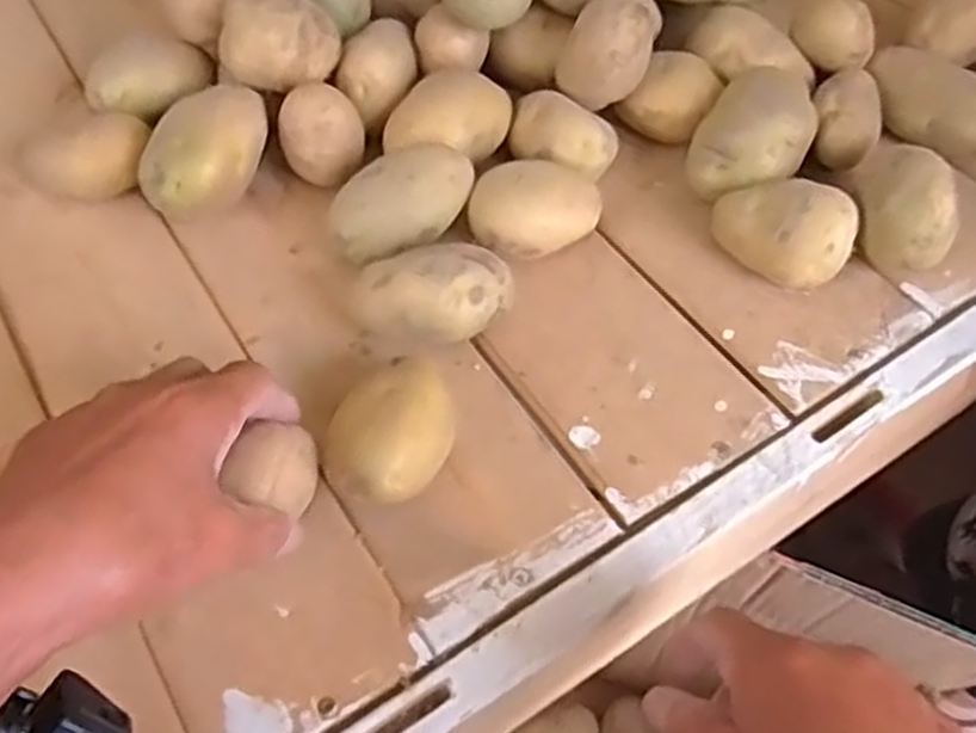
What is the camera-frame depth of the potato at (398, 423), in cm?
43.4
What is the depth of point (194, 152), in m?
0.50
